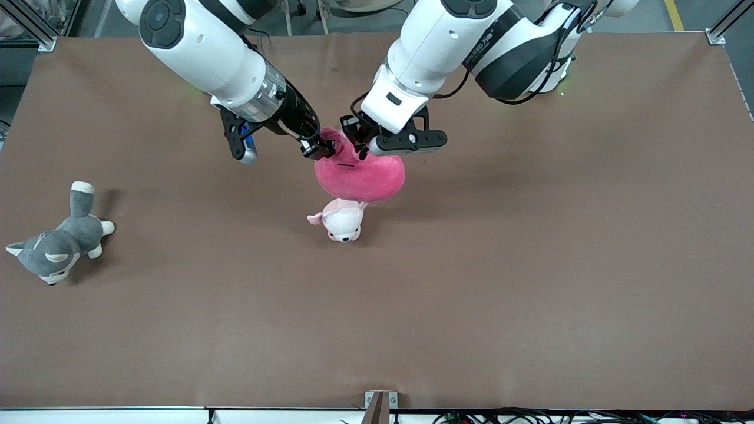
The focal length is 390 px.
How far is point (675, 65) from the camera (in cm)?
131.1
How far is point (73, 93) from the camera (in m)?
1.308
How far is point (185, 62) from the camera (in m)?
0.447
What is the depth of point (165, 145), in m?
1.236
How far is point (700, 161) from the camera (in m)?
1.187
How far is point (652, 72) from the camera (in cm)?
130.3
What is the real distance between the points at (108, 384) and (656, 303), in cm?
144.4
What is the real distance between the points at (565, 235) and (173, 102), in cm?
129.3
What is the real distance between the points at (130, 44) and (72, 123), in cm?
34.9
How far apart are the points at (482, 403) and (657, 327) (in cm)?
50.2
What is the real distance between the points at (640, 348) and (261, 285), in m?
1.007
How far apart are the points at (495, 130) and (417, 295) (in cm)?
58.2
